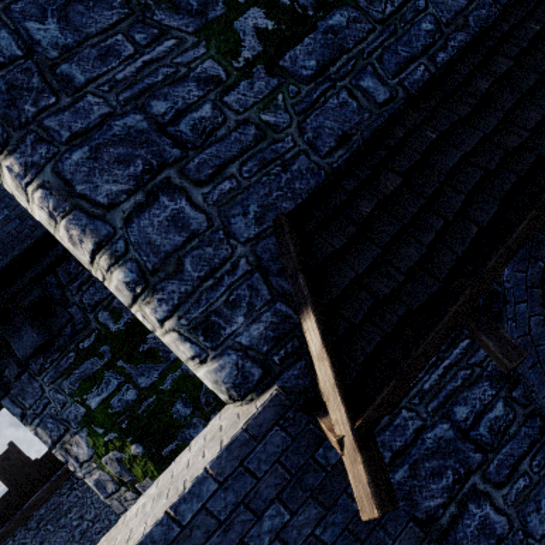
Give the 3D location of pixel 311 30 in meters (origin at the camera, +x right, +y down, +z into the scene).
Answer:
(0.35, -2.19, 3.83)

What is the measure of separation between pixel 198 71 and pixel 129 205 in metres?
1.26

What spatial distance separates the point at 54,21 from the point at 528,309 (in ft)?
15.3

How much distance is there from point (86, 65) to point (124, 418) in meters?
6.44

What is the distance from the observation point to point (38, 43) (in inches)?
140

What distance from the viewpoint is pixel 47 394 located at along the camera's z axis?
8.90m

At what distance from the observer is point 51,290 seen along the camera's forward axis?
8220 mm

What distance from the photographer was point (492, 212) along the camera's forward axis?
327 cm

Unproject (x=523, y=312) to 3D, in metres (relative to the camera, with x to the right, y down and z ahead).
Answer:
(2.23, 0.34, 3.88)

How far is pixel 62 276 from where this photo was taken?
8.24 m

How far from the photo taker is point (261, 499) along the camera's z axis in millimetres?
3577

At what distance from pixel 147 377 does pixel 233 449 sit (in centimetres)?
520

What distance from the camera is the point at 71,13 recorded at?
3.59 meters

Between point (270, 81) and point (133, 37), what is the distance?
117 centimetres

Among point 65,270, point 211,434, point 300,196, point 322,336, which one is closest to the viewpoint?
point 322,336

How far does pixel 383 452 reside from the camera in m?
3.82

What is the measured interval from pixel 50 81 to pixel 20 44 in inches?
14.3

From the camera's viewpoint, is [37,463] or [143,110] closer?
[143,110]

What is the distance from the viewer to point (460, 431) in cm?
391

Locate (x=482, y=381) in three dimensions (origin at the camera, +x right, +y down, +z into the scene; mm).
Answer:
(1853, 941, 3946)

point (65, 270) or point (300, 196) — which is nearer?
point (300, 196)

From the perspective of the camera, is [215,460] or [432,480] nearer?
[215,460]

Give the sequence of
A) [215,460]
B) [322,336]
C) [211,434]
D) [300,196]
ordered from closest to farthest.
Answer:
[322,336] < [215,460] < [300,196] < [211,434]
